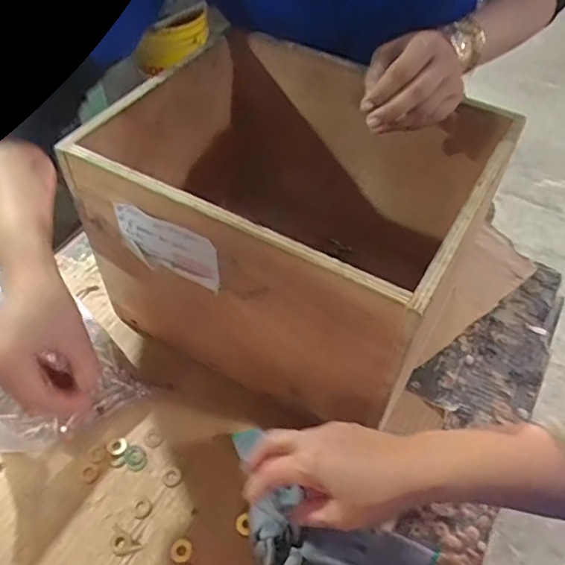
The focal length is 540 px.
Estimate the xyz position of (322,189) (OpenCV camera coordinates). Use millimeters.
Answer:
(49, -114, 661)

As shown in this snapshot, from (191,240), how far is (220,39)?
272 millimetres

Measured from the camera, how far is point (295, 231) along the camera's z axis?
0.705 meters

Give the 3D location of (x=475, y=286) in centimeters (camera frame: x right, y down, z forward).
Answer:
(23.6, 0.5, 65.9)

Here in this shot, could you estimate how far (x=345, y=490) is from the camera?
0.375 meters

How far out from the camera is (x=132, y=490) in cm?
50.5

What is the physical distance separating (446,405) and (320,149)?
320 millimetres

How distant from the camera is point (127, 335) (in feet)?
2.044

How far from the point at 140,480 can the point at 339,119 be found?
1.383 feet

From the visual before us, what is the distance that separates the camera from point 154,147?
55.7cm

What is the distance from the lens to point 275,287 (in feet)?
1.361

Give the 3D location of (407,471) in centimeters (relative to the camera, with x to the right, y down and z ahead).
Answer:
(8.4, 12.8, 36.3)

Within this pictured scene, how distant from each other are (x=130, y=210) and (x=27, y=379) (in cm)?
15.6

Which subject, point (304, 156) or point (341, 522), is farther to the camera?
point (304, 156)

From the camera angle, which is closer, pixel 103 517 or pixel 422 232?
pixel 103 517

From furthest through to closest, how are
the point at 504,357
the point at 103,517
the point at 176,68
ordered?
the point at 504,357
the point at 176,68
the point at 103,517

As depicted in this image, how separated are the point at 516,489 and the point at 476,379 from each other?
0.254 metres

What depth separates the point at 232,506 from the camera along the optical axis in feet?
1.628

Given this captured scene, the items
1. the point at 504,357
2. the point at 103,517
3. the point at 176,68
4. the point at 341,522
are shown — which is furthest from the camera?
the point at 504,357

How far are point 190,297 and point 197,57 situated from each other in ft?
0.830

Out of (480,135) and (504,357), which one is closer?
(480,135)

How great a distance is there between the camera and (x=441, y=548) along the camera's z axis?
48.3cm

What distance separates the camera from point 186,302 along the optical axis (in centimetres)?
51.0
